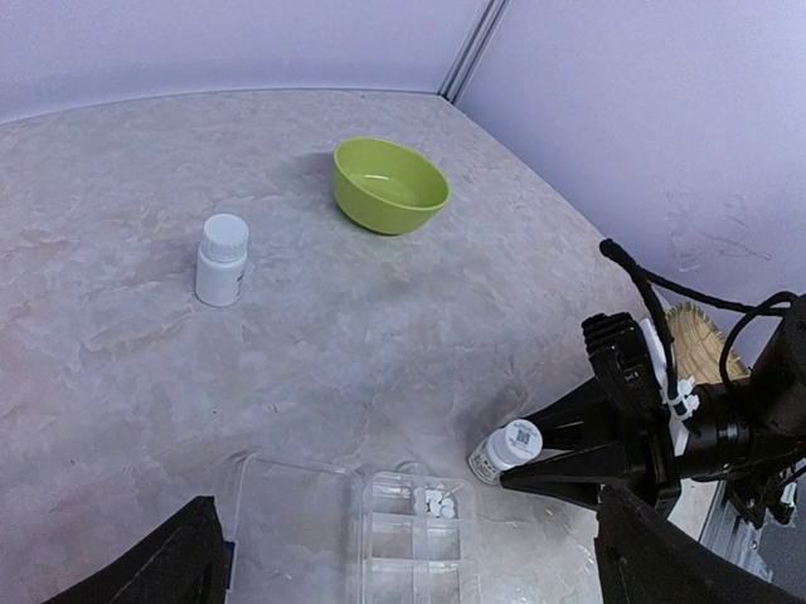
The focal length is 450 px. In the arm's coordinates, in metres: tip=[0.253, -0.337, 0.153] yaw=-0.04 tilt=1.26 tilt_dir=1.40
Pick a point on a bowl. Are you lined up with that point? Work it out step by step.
Bowl: at (398, 176)
Spot straight below the gripper: (301, 590)
Gap right in the image ≈ 0.040 m
Gap up in the image ≈ 0.370 m
Image right, in the arm's axes = (cos(yaw), sin(yaw)) = (cos(-0.04), sin(-0.04)) = (0.999, -0.040)
Image up, in the arm's axes = (-sin(yaw), cos(yaw)) = (0.040, 0.999)
Move = gap right × image right + gap up × image up = 0.040 × (0.999, -0.040) + 0.370 × (0.040, 0.999) = (0.055, 0.368) m
Target = tip + move = (0.253, -0.337) + (0.055, 0.368) = (0.308, 0.031) m
Length of the move = √(0.055² + 0.368²) = 0.372 m
Lined up (within 0.02 m)? 0.372 ≥ 0.02, so no
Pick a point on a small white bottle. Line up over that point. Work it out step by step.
Small white bottle: at (513, 446)
Spot straight below the gripper: (301, 590)
Gap right in the image ≈ 0.104 m
Gap up in the image ≈ 0.081 m
Image right, in the arm's axes = (cos(yaw), sin(yaw)) = (cos(-0.04), sin(-0.04)) = (0.999, -0.040)
Image up, in the arm's axes = (-sin(yaw), cos(yaw)) = (0.040, 0.999)
Move = gap right × image right + gap up × image up = 0.104 × (0.999, -0.040) + 0.081 × (0.040, 0.999) = (0.107, 0.077) m
Target = tip + move = (0.253, -0.337) + (0.107, 0.077) = (0.360, -0.260) m
Length of the move = √(0.107² + 0.077²) = 0.132 m
Already lined up (within 0.02 m)? 0.132 ≥ 0.02, so no
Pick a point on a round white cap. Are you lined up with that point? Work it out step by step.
Round white cap: at (224, 239)
Spot straight below the gripper: (301, 590)
Gap right in the image ≈ -0.082 m
Gap up in the image ≈ 0.174 m
Image right, in the arm's axes = (cos(yaw), sin(yaw)) = (cos(-0.04), sin(-0.04)) = (0.999, -0.040)
Image up, in the arm's axes = (-sin(yaw), cos(yaw)) = (0.040, 0.999)
Move = gap right × image right + gap up × image up = -0.082 × (0.999, -0.040) + 0.174 × (0.040, 0.999) = (-0.075, 0.177) m
Target = tip + move = (0.253, -0.337) + (-0.075, 0.177) = (0.178, -0.160) m
Length of the move = √((-0.075)² + 0.177²) = 0.192 m
Lined up (within 0.02 m)? 0.192 ≥ 0.02, so no
